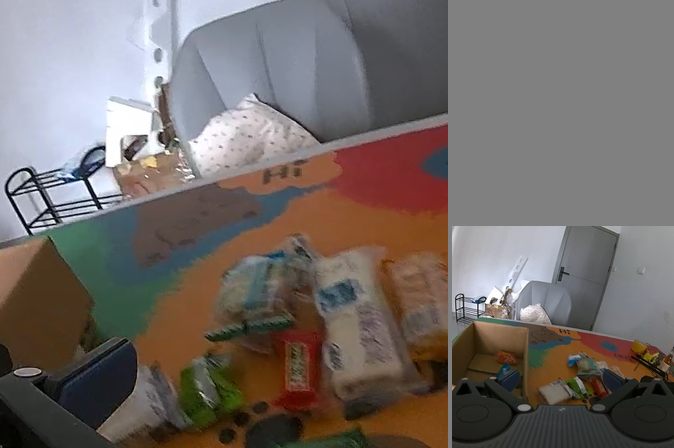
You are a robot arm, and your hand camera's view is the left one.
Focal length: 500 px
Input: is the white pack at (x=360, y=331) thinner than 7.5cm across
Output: Yep
